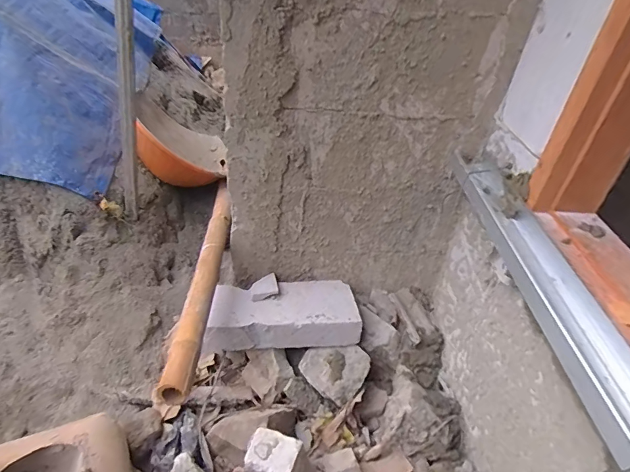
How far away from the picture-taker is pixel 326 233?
109.9 centimetres

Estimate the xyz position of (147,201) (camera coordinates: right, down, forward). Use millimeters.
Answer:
(-489, -101, 1159)

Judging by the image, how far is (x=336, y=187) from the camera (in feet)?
3.350

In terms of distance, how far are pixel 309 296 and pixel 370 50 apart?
59.8cm

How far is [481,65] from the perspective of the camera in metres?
0.856

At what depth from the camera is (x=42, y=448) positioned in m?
0.759

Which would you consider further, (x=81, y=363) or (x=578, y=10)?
(x=81, y=363)

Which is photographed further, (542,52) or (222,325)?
(222,325)

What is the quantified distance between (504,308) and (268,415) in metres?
0.528

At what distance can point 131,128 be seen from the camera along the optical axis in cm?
111.0

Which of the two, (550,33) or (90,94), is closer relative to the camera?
(550,33)

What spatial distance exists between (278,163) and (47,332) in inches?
29.55

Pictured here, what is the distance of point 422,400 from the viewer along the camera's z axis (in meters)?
0.947

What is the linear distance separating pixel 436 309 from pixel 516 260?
50.2cm

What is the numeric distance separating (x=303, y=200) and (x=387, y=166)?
21.6cm

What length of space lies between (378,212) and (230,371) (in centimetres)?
56.2

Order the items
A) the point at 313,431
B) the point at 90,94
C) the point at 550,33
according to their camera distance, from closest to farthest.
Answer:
the point at 550,33, the point at 313,431, the point at 90,94

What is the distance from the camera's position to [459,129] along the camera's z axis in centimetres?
93.6

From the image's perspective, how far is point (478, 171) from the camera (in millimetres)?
872

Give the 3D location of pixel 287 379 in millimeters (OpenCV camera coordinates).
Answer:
(-70, 349, 1005)

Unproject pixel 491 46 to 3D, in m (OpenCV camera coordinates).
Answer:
(0.334, -0.364, 0.831)

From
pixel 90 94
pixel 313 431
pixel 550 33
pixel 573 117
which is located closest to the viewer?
pixel 573 117

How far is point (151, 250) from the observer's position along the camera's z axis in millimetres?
1141
